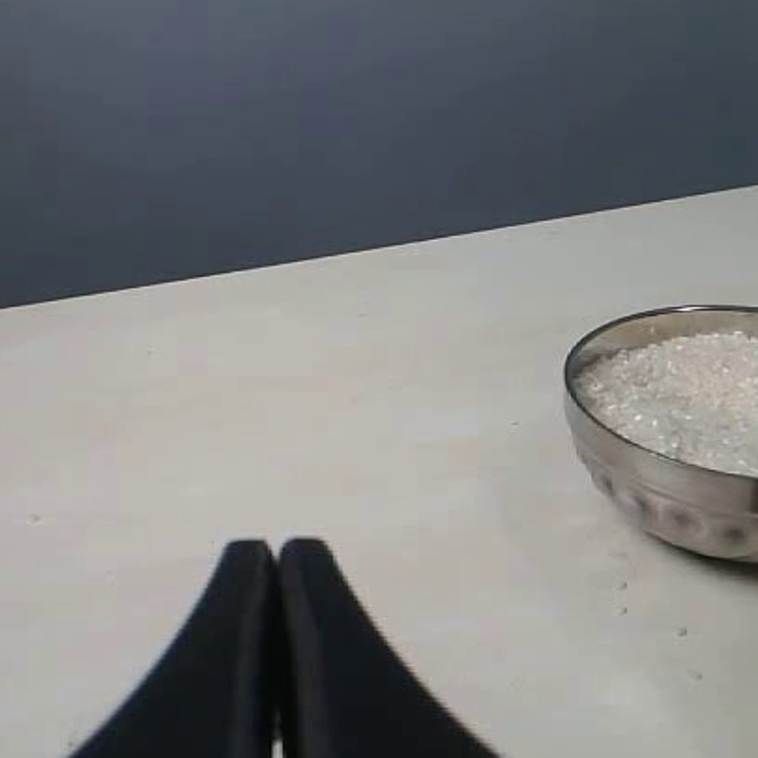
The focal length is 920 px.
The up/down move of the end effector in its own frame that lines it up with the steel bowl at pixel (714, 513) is 9.7 cm down.
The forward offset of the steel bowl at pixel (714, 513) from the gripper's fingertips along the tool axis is 19.6 cm.
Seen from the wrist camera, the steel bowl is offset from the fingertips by 16.1 cm to the right.
